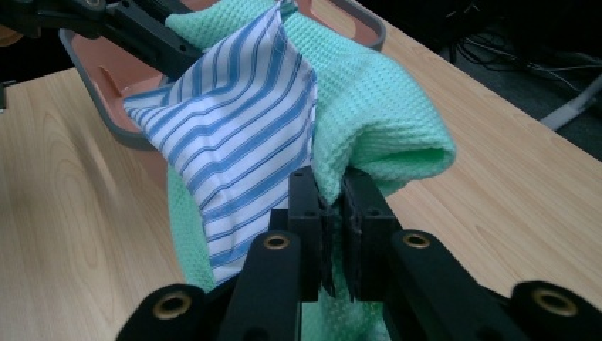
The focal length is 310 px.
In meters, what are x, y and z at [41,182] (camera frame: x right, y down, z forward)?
(-0.244, 0.012, 0.289)

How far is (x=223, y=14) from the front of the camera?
11.9cm

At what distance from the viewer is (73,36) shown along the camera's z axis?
0.287 metres

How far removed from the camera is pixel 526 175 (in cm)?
32.4

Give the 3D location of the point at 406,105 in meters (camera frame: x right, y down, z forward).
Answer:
(0.031, -0.019, 0.090)

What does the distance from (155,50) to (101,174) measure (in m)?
0.213

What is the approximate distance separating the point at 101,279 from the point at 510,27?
75.99 inches

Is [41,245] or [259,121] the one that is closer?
[259,121]

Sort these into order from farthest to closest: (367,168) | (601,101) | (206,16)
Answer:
1. (601,101)
2. (206,16)
3. (367,168)

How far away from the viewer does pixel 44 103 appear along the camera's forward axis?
1.139 feet

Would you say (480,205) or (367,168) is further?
(480,205)

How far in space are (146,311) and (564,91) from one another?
198.2 centimetres

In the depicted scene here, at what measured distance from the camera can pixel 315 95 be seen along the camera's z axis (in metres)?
0.102

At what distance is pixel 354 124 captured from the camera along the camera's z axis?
0.291 feet

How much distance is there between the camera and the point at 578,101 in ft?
4.484

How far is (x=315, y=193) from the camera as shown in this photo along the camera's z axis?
0.086 metres

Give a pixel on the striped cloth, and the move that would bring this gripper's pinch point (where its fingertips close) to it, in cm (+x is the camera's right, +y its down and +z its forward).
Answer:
[242, 134], offset (-3.0, -2.0, 0.2)

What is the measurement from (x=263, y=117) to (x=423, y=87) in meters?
0.346
